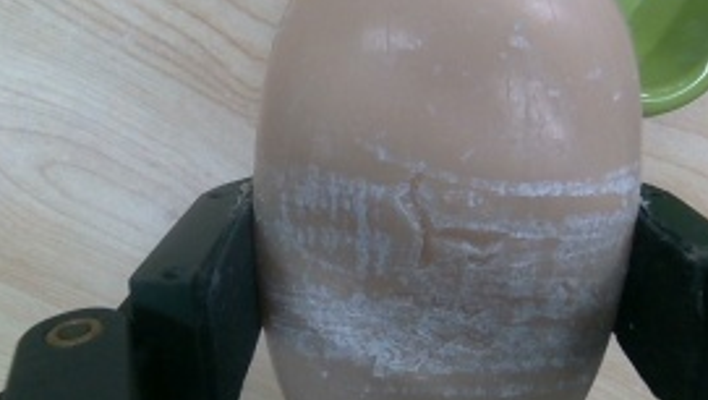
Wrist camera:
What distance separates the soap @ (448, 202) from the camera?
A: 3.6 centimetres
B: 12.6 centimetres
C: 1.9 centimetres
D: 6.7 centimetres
D
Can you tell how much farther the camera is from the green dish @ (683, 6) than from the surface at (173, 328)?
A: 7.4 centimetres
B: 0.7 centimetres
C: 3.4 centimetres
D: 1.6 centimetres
A
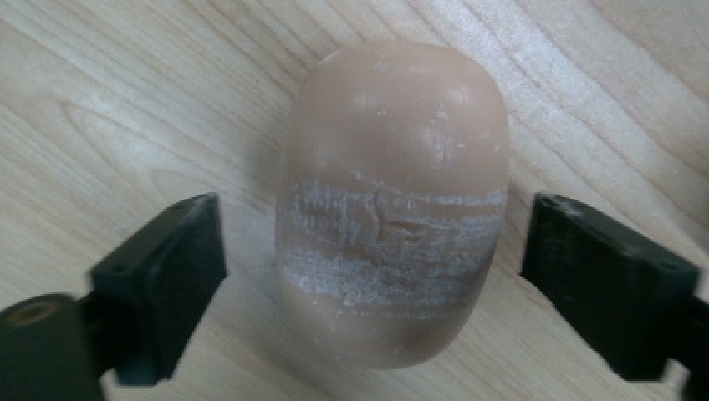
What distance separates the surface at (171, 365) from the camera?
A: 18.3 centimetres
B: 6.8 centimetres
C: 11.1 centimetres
B
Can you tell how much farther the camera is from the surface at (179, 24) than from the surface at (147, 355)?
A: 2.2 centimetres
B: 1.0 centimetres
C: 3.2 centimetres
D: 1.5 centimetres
C
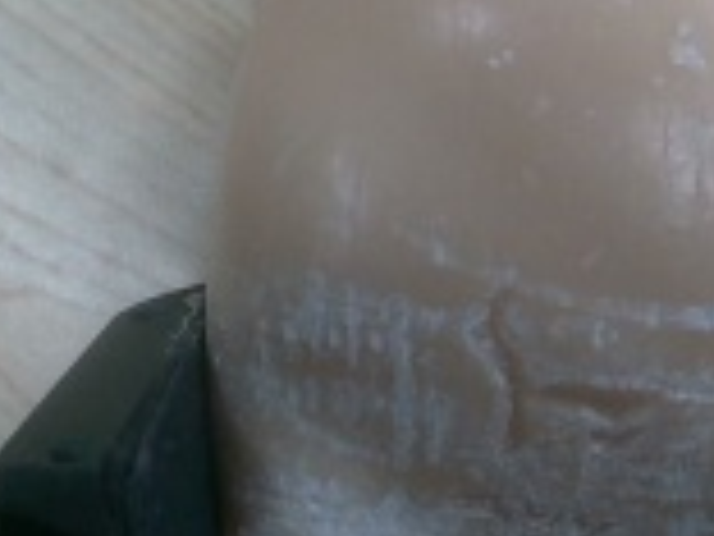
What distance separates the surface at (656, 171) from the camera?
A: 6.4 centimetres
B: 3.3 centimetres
A
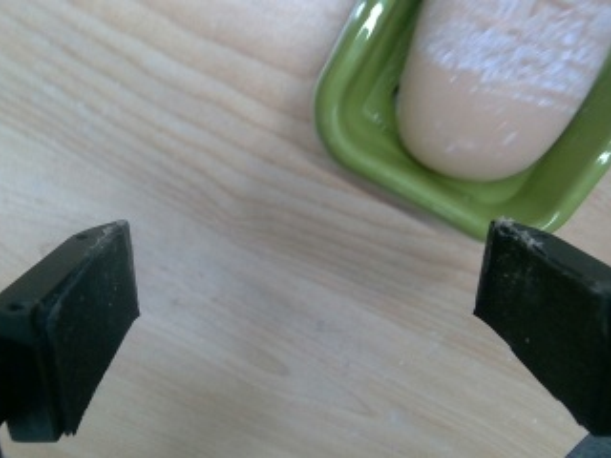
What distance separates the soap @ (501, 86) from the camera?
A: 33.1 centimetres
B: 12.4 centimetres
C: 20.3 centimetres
B
